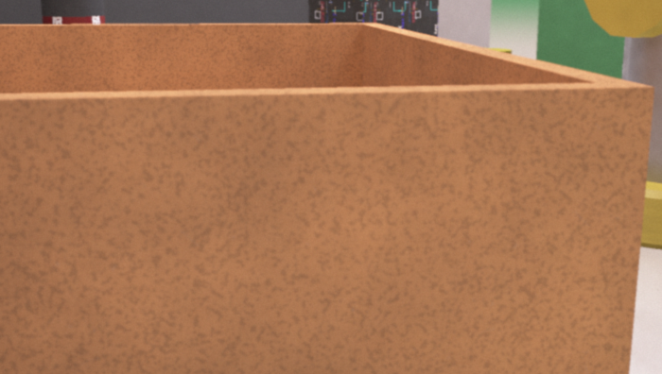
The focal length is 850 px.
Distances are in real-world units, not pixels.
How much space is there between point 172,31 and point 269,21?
73.1 cm

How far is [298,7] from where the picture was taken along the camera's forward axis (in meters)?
1.38

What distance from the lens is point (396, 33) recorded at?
527mm

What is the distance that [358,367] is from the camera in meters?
0.27

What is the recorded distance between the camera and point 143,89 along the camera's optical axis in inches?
24.16

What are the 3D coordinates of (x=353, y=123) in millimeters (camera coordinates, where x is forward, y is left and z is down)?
(246, -6, -18)

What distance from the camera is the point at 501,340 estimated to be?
0.27m

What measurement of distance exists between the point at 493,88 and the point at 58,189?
129 mm

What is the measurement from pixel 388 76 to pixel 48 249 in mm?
346

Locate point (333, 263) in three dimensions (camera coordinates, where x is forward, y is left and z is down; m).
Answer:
(0.255, -0.001, 0.023)

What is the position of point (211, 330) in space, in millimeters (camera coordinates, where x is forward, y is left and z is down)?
(254, 35, 42)

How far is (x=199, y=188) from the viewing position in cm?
24.3

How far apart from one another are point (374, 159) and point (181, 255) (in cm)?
6.3

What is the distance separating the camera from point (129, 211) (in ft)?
0.79

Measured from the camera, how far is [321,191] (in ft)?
0.82

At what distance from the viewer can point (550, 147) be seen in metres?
0.26
